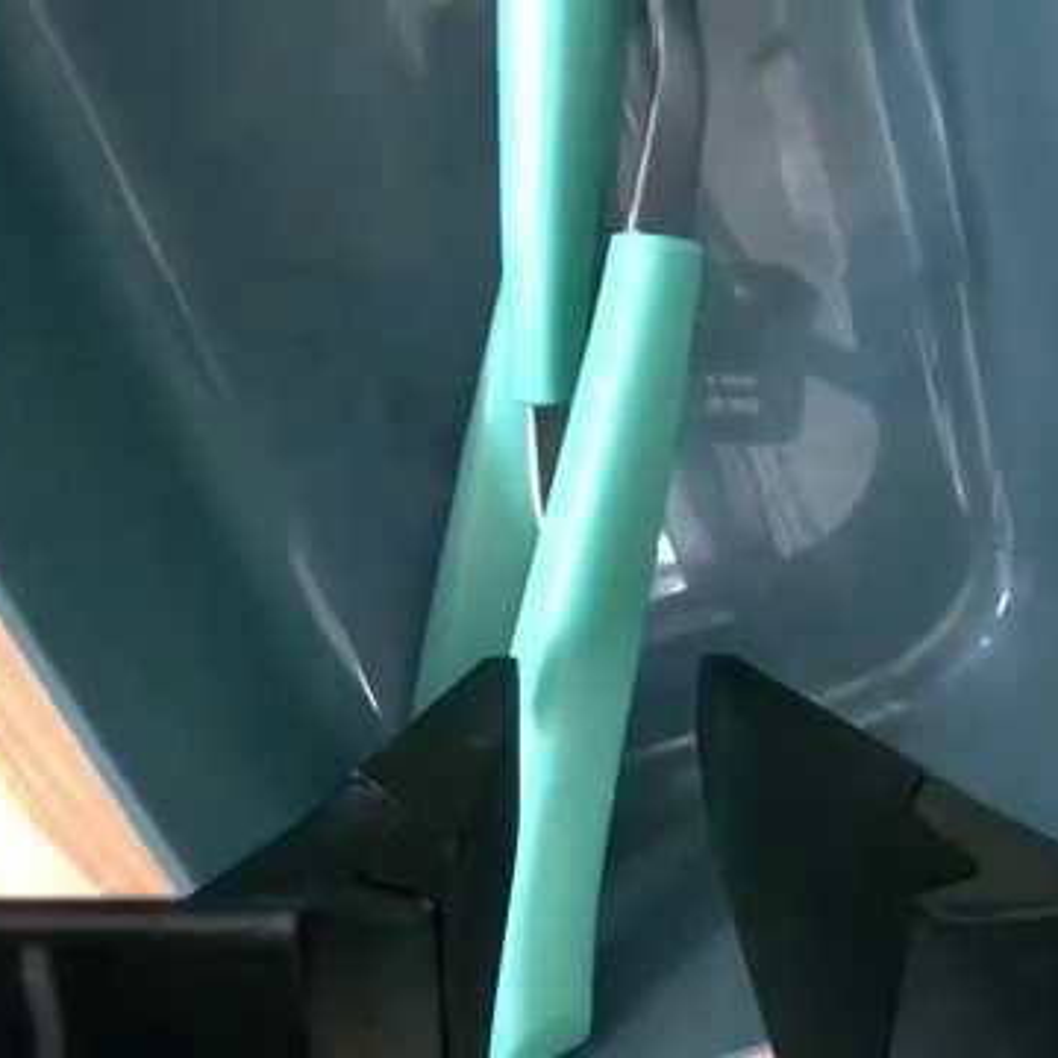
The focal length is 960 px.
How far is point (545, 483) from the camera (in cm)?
12.2
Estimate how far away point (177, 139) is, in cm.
13.3
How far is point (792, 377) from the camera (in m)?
0.145
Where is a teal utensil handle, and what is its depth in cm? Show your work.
Pixel: (592, 571)
Edge pixels: (517, 636), (639, 654)
Span in the image = √((639 − 517)² + (654 − 636)²) = 123 px
Real span ≈ 1.5 cm
Distance = focal length × real span ÷ span in the image = 960 × 1.5 ÷ 123 = 11.7 cm
